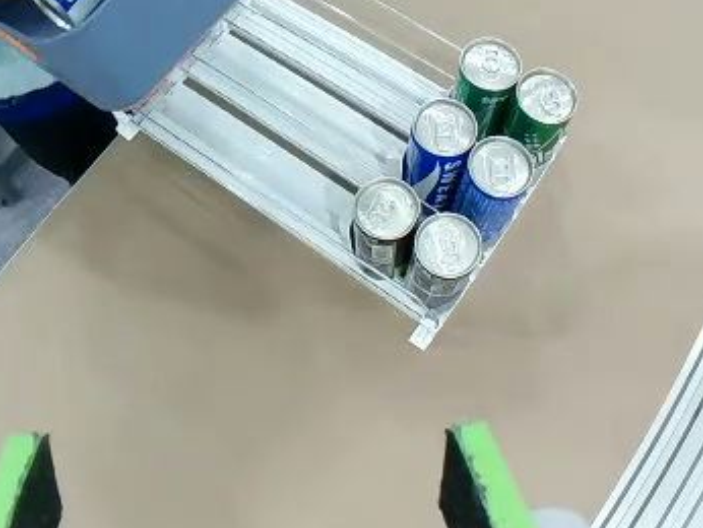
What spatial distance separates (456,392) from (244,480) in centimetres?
20.1

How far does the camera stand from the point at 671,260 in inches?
26.92

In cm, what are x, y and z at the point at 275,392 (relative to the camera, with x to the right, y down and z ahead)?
(-6.6, 11.5, 64.3)

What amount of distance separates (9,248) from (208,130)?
111.0 cm

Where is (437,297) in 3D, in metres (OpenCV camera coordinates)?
(0.072, 0.028, 0.607)

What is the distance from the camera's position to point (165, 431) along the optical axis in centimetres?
63.2

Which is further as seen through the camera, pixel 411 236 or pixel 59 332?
pixel 59 332

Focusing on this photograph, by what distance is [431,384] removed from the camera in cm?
64.8

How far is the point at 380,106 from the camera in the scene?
721 mm

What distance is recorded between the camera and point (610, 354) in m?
0.657

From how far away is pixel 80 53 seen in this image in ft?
1.419

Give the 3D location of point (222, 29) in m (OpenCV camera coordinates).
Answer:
(-0.135, -0.251, 0.747)

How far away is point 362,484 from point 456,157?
0.289 meters

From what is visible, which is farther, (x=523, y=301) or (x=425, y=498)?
(x=523, y=301)

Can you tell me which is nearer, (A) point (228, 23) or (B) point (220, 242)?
(B) point (220, 242)

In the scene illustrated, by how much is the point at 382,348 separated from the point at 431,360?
4.5 cm

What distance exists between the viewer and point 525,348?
2.160 feet

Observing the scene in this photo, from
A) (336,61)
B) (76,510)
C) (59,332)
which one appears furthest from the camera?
(336,61)

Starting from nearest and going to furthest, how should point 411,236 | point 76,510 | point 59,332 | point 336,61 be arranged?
1. point 411,236
2. point 76,510
3. point 59,332
4. point 336,61

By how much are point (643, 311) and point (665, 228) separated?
0.297 ft

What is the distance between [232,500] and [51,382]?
20.3 cm

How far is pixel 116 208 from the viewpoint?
693 millimetres

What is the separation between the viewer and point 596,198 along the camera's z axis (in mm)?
701
